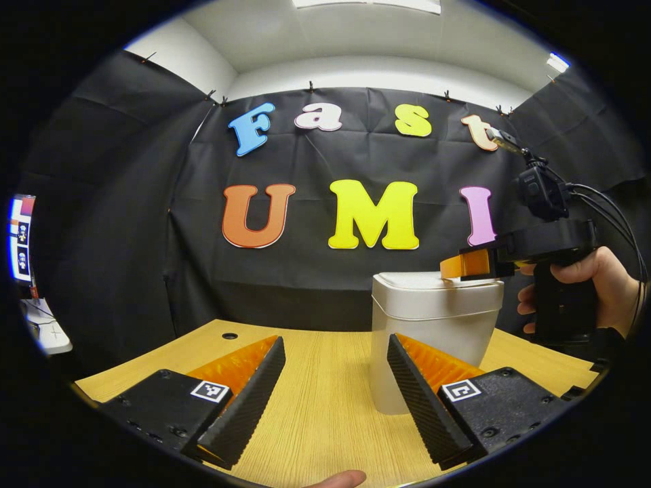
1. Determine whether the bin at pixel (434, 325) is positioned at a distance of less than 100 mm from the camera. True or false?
false
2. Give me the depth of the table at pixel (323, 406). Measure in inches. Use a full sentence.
Along the camera's viewing axis, the table at pixel (323, 406) is 11.7 in out.
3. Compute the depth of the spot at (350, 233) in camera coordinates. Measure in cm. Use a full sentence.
The depth of the spot at (350, 233) is 81.5 cm.
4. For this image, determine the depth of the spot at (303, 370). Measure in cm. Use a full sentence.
The spot at (303, 370) is at a depth of 43.6 cm.
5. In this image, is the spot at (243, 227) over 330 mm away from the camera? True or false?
true
